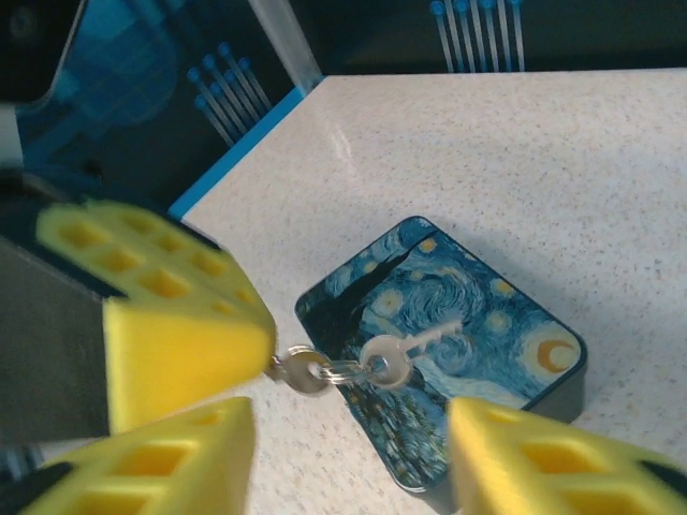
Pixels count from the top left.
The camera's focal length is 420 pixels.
**what depth is point [457, 284] at
In cm, please. Write numbers in words.**
Twenty-eight centimetres.

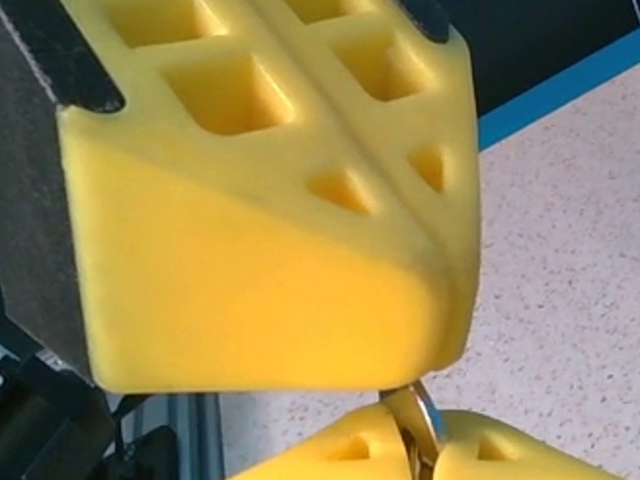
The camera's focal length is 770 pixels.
**what depth is point [594, 406] at
In cm, please. Write numbers in words.**
Forty-one centimetres.

